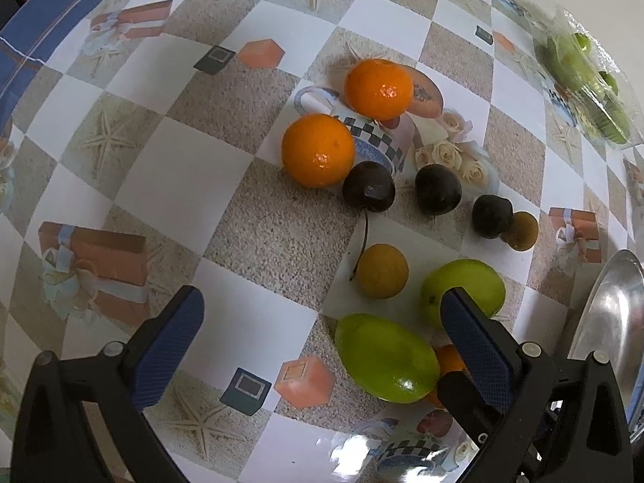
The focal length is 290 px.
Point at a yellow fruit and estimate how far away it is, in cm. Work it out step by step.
Position in the image: (381, 274)
Edge pixels: (376, 298), (388, 244)
Span in pixels = sqrt((388 - 376)^2 + (298 - 244)^2) = 55 px
Actual span ≈ 2.7 cm
Distance = focal length * actual span / span in pixels = 290 * 2.7 / 55 = 14.2 cm
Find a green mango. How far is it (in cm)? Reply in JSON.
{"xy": [389, 361], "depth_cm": 11.0}
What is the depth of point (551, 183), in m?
0.183
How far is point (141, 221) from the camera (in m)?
0.138
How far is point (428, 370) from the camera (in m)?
0.110
